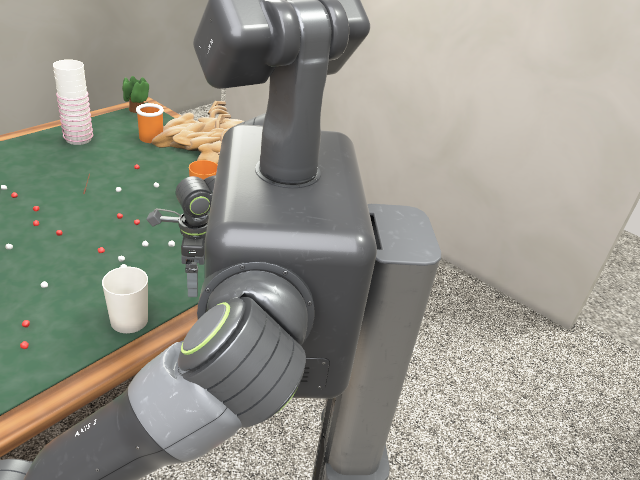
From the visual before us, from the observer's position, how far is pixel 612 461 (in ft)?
7.222

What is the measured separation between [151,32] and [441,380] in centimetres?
275.1

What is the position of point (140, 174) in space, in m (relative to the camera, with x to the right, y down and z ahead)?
(-0.622, -0.227, 2.033)

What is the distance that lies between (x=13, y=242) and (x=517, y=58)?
79.22 inches

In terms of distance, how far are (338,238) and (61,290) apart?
1.149m

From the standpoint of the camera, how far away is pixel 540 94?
2.436 meters

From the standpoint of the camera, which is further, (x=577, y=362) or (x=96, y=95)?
(x=96, y=95)

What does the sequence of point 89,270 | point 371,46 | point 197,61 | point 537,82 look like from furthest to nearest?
point 197,61 → point 371,46 → point 537,82 → point 89,270

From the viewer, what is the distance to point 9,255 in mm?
1618

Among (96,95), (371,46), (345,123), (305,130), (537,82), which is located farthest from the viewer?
(96,95)

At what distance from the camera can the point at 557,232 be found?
2.621 m

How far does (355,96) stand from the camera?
3.090 m

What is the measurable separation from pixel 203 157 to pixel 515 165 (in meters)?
1.393

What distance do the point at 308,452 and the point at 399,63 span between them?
1823mm

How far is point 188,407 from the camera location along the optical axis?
0.539m

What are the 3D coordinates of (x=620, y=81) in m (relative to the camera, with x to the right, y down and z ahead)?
(1.135, -0.599, 2.216)

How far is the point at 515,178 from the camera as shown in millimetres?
2657

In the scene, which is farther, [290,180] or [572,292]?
[572,292]

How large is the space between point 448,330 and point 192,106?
2.560 meters

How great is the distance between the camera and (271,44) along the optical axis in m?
0.596

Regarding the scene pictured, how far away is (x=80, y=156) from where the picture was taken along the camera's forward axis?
2.083 metres

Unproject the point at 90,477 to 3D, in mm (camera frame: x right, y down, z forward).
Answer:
(-230, 238, 589)

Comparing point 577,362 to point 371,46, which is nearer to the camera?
point 577,362
